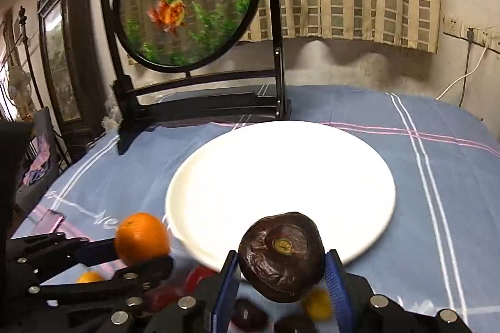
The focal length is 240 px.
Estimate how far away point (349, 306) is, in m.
0.076
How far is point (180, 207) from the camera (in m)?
0.250
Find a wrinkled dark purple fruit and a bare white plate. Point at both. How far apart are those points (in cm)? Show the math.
Wrinkled dark purple fruit: pixel (282, 255), depth ≈ 10.8 cm
Bare white plate: pixel (280, 159), depth ≈ 32.7 cm
Offset in the image plane ≈ 7.7 cm
Depth offset = 32.7 - 10.8 = 21.9 cm
Total distance = sqrt(offset in the image plane^2 + depth offset^2) = sqrt(7.7^2 + 21.9^2) = 23.2 cm
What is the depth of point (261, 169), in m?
0.317
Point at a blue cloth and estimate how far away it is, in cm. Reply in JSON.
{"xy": [462, 214], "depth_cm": 22.4}
